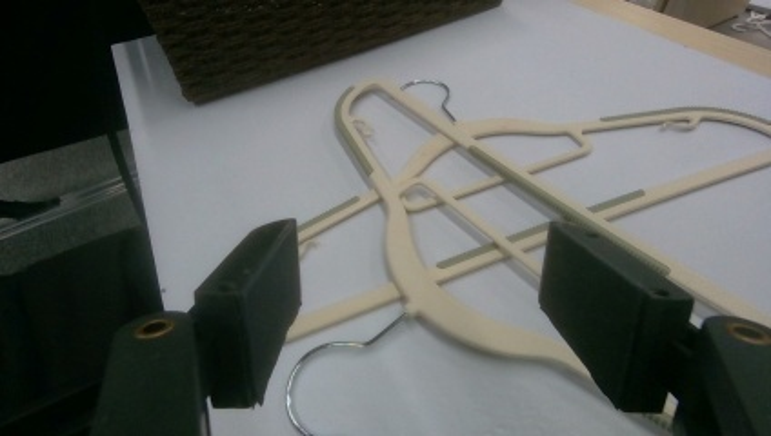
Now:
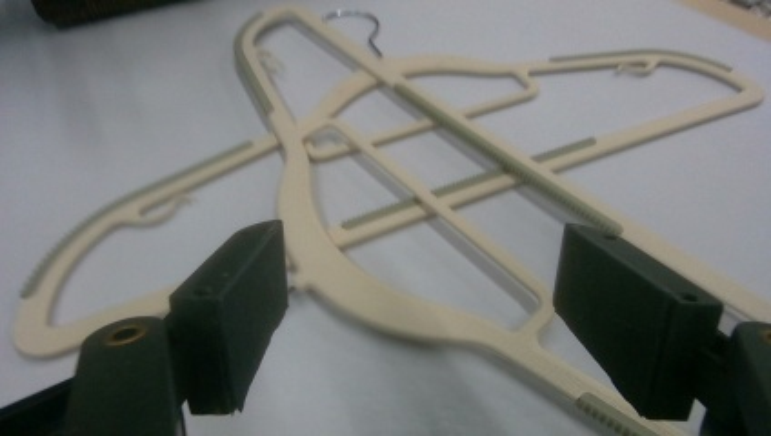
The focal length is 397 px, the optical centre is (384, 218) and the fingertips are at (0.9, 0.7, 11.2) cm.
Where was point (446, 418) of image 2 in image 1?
[530, 417]
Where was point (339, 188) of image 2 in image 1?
[431, 234]
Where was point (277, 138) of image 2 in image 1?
[378, 194]
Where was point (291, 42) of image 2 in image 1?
[379, 110]
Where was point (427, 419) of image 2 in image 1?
[514, 417]
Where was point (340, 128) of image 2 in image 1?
[427, 184]
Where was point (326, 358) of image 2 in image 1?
[434, 369]
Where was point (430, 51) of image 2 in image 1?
[494, 114]
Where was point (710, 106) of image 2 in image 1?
[752, 157]
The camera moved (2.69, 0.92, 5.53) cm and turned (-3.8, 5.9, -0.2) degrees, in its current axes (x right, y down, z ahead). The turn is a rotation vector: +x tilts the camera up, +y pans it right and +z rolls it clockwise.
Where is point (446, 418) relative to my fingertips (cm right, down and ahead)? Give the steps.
In image 1: (530, 417)
Lens distortion: small
Without the rotation = (530, 417) rotated by (3.8, -5.9, 0.2) degrees = (481, 380)
Shift in y = 380 - 418 = -38 px
Pixels from centre = 380 - 218 = 162 px
Depth = (focal length * move down - pixels from centre * move ahead) / shift = (397 * 0.92 - 162 * 5.53) / (-38) = (365.24 - 895.86) / (-38) = -530.62 / (-38) = 14.0 cm
Right of the camera = (x - centre x) * depth / focal length = (446 - 384) * 14.0 / 397 = 2.2 cm
Down from the camera = (y - centre y) * depth / focal length = (418 - 218) * 14.0 / 397 = 7.1 cm
From the fingertips = (right, down, depth) - fingertips = (2.2, 7.1, 14.0) - (0.9, 0.7, 11.2) = (1.3, 6.4, 2.8) cm
Between the fingers? no
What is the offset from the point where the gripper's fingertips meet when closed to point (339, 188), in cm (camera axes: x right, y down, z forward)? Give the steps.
In image 1: (431, 234)
Lens distortion: small
Without the rotation = (431, 234) rotated by (3.8, -5.9, 0.2) degrees = (390, 208)
Shift in x = 390 - 339 = 51 px
Pixels from centre = 390 - 384 = 6 px
Depth = (focal length * move right - pixels from centre * move ahead) / shift = (397 * 2.69 - 6 * 5.53) / 51 = (1067.93 - 33.18) / 51 = 1034.75 / 51 = 20.3 cm
Right of the camera = (x - centre x) * depth / focal length = (339 - 384) * 20.3 / 397 = -2.3 cm
Down from the camera = (y - centre y) * depth / focal length = (188 - 218) * 20.3 / 397 = -1.5 cm
From the fingertips = (right, down, depth) - fingertips = (-2.3, -1.5, 20.3) - (0.9, 0.7, 11.2) = (-3.2, -2.2, 9.1) cm
Between the fingers? no
